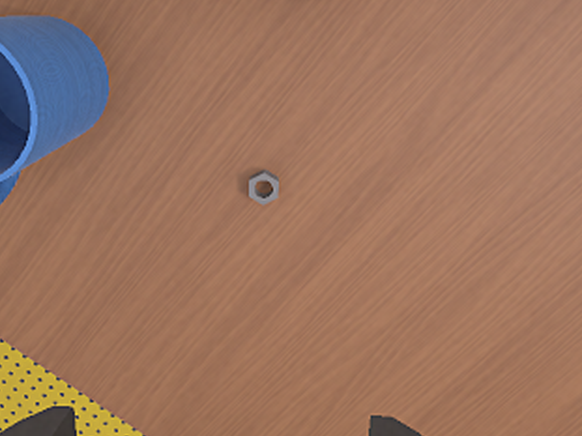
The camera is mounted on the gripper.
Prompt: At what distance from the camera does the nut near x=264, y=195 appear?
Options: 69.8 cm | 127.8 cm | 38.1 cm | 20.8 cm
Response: 38.1 cm

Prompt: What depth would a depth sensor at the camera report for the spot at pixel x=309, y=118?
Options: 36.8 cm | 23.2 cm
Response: 36.8 cm

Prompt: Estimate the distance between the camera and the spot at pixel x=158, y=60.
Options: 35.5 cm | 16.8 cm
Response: 35.5 cm

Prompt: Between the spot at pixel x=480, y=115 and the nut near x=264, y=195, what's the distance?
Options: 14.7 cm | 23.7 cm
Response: 14.7 cm

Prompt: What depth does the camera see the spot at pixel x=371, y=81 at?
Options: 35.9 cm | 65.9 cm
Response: 35.9 cm

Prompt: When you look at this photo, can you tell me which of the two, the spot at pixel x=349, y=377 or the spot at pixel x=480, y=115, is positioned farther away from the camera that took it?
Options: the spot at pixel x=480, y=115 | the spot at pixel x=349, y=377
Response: the spot at pixel x=349, y=377

